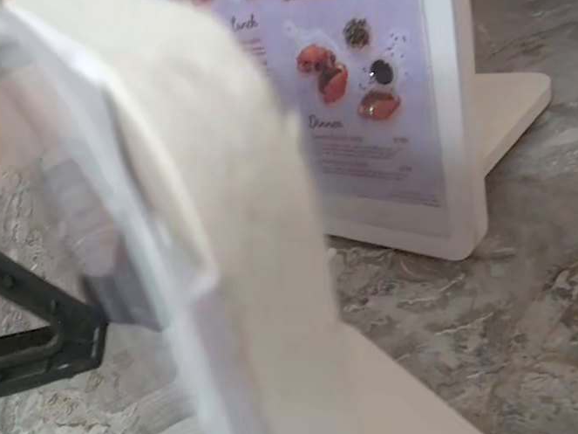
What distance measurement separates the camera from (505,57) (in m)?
0.371

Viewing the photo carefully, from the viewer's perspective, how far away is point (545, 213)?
290 mm

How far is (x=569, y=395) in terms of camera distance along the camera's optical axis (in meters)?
0.232

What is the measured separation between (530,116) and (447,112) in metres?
0.082

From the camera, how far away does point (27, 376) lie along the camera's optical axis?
0.516ft

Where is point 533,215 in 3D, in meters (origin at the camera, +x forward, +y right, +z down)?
(0.292, 0.104, 0.002)

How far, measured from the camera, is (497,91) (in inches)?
13.48

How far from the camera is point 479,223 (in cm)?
28.2

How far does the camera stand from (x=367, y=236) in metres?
0.317

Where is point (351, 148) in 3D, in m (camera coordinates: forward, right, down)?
(0.294, 0.026, -0.028)

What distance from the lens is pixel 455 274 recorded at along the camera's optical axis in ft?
0.947

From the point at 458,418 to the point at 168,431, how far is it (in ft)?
0.472

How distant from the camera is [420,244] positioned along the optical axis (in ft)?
0.976

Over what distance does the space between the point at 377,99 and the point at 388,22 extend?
0.100ft

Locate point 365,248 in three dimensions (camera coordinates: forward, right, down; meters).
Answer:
(0.324, 0.037, 0.017)
